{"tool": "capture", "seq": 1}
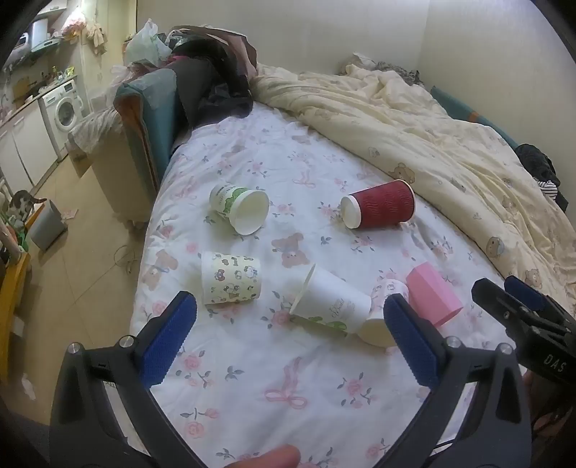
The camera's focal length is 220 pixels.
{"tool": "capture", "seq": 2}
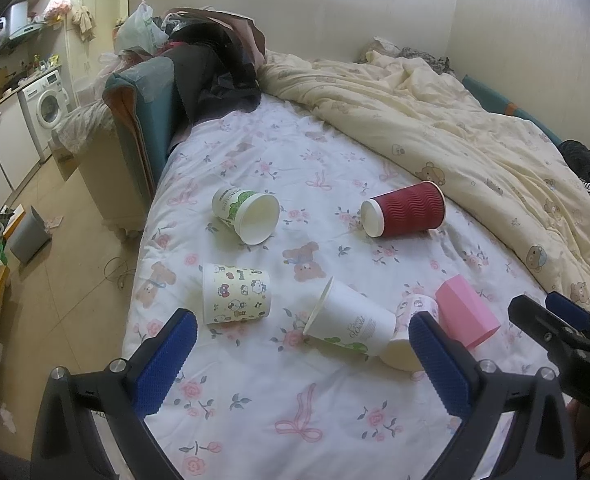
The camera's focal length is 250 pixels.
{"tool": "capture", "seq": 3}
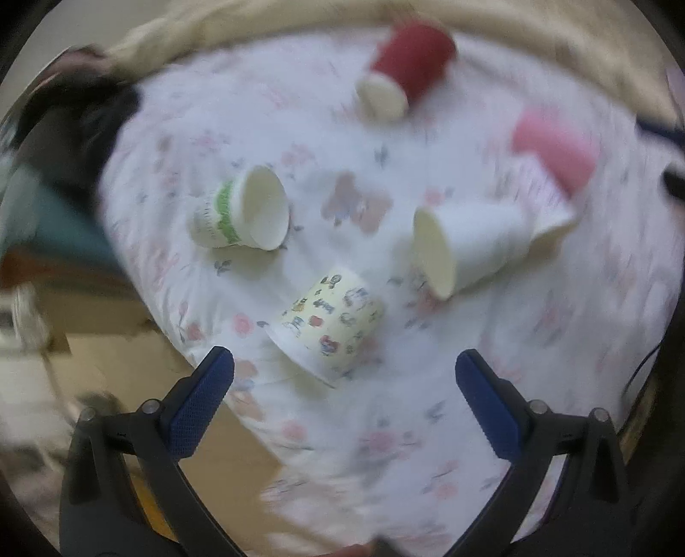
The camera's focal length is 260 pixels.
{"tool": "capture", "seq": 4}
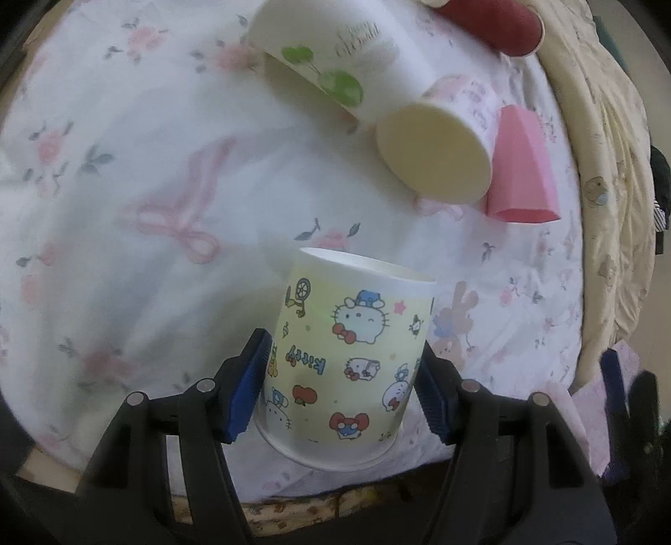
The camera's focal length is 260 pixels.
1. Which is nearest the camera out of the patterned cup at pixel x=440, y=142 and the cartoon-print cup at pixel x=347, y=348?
The cartoon-print cup.
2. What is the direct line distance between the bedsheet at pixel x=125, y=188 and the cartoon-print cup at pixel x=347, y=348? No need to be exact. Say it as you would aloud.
Five inches.
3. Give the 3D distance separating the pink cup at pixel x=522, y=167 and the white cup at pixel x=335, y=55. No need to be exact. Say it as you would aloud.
Six inches.
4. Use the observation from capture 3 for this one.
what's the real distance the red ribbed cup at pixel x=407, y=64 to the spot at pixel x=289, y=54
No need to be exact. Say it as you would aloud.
Seven inches.
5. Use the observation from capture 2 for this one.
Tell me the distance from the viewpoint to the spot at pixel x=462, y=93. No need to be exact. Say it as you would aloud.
Thirty-four inches.
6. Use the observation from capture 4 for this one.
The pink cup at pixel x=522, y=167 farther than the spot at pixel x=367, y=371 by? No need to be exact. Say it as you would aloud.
Three inches.
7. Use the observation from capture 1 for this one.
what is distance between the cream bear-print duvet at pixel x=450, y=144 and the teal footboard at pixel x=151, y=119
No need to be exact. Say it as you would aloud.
Thirty-seven inches.
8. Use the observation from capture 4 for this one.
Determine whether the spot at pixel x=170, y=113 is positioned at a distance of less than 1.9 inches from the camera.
No.
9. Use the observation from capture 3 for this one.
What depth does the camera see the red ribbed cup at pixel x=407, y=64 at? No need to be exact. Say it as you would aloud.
Seven inches.
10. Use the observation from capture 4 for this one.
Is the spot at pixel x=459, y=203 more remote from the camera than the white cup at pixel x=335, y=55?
Yes.
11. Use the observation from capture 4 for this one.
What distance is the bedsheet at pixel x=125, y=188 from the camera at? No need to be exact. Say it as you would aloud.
Four inches.
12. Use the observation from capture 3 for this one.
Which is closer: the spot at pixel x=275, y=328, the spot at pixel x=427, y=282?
The spot at pixel x=275, y=328.
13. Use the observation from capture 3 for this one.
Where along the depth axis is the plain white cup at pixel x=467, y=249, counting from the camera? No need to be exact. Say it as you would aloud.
Five inches.
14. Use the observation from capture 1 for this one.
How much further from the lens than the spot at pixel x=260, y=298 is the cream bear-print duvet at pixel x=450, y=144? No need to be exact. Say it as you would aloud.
Fourteen inches.
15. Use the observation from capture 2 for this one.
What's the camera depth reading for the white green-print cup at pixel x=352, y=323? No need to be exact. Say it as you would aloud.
Nine inches.
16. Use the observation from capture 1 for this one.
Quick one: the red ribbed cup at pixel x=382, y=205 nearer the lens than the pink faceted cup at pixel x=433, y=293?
No.
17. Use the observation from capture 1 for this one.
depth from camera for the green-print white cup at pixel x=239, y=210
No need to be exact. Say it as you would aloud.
Thirteen inches.
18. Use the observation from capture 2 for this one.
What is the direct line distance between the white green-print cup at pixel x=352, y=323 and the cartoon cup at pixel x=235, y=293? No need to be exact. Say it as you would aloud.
Five inches.
